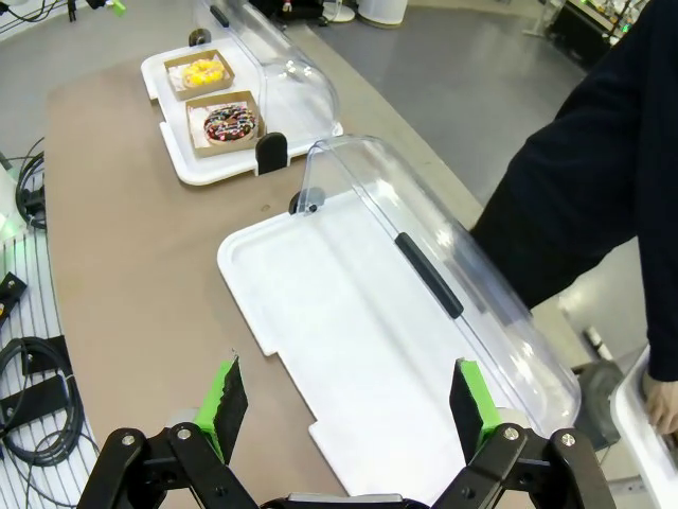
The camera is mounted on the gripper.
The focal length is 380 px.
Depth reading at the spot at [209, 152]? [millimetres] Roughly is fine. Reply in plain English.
600 millimeters or so.
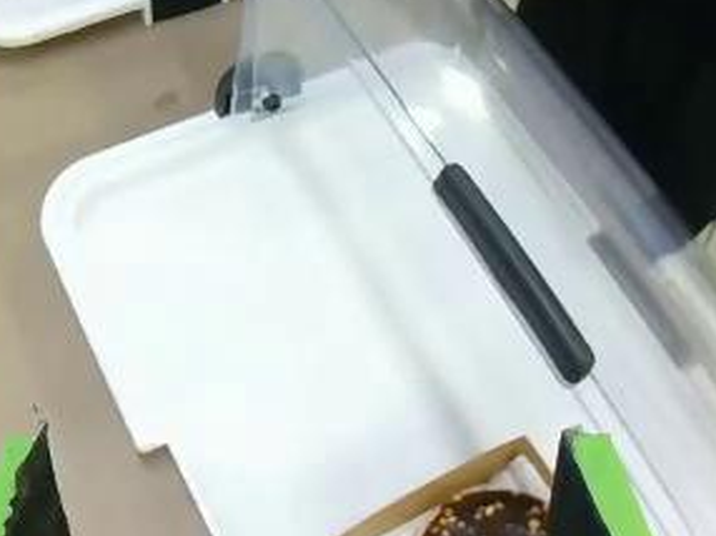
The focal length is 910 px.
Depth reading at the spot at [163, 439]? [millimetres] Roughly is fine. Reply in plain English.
455 millimeters or so.
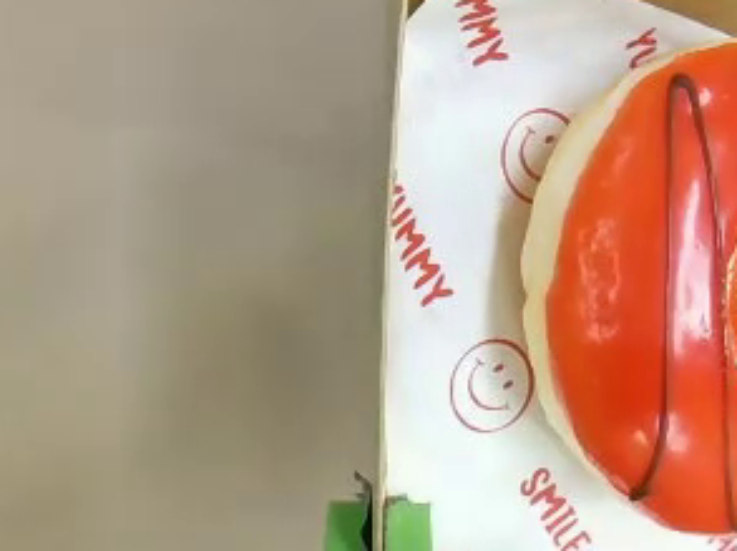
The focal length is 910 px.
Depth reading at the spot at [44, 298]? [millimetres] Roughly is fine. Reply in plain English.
396 millimeters or so.
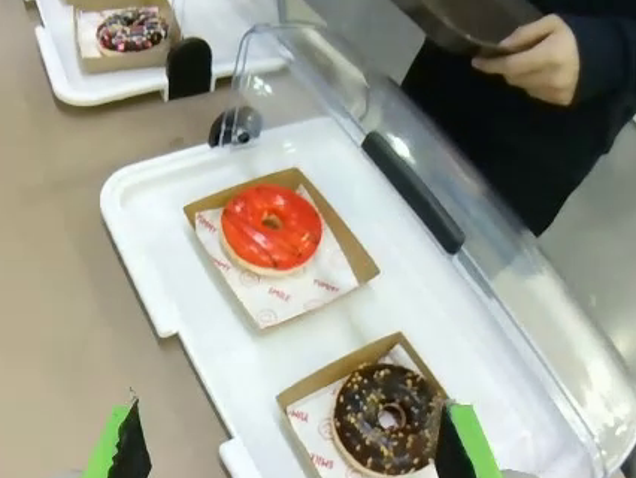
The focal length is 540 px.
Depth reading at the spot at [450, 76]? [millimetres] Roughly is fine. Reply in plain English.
743 millimeters or so.
